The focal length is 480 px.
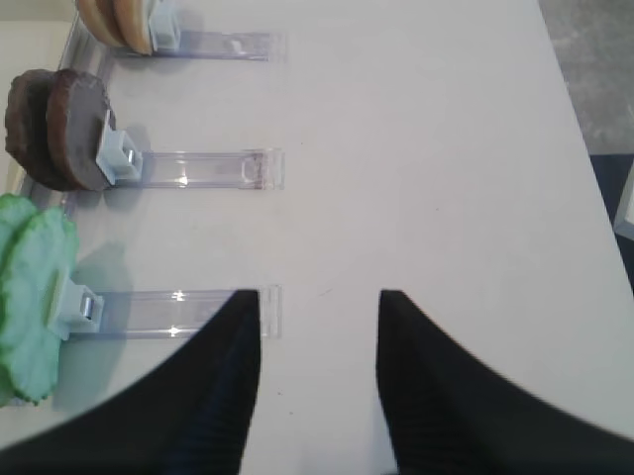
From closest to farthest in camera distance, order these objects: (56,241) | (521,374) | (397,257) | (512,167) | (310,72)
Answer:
(56,241), (521,374), (397,257), (512,167), (310,72)

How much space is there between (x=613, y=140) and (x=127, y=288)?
1.491 metres

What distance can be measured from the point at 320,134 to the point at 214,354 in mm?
366

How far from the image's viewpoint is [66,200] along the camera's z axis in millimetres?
398

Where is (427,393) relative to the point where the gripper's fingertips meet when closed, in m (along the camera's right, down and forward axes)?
(0.017, -0.006, -0.044)

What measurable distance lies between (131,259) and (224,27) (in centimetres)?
26.0

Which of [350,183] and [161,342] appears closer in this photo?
[161,342]

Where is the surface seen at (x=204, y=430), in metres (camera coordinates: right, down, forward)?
(-0.016, 0.029, 0.068)

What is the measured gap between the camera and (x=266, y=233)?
391 mm

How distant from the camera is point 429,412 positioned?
0.242ft

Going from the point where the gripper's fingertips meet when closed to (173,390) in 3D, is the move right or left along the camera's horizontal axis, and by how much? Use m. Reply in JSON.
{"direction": "left", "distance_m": 0.022}

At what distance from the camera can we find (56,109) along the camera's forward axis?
0.323 m

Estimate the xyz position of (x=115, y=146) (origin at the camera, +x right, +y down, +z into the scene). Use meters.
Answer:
(-0.156, -0.058, 0.372)

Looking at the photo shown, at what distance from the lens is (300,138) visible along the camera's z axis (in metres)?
0.434

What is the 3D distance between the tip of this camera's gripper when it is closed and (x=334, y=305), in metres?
0.248

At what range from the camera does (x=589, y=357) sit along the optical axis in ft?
1.157

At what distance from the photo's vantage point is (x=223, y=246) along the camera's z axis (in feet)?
1.263

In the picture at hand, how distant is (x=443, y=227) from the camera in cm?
39.7

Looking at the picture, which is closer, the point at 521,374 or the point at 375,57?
the point at 521,374

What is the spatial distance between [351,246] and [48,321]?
8.49 inches

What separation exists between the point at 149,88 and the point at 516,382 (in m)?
0.398

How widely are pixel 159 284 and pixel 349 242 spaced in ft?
0.491

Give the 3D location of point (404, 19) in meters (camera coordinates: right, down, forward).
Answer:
(0.088, -0.211, 0.505)

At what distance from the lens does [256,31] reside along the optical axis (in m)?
0.493

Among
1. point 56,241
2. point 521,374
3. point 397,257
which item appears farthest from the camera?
point 397,257

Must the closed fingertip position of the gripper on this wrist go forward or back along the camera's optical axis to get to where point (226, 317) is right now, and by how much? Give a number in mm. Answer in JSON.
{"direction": "back", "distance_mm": 18}

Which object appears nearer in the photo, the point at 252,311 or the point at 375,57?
the point at 252,311
